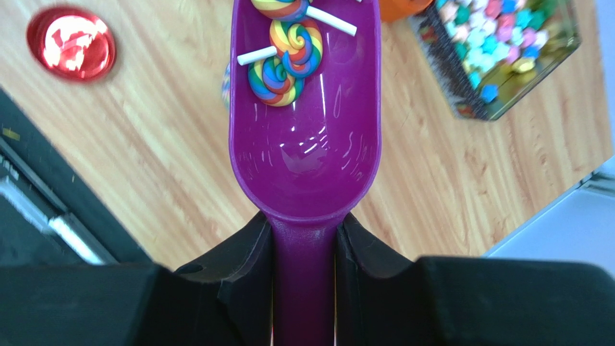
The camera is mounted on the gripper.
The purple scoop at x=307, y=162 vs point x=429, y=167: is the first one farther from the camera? no
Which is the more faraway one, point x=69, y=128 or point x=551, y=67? point x=551, y=67
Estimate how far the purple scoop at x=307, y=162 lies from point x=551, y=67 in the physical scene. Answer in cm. roughly 43.2 cm
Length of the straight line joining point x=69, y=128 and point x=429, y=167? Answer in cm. roughly 42.4 cm
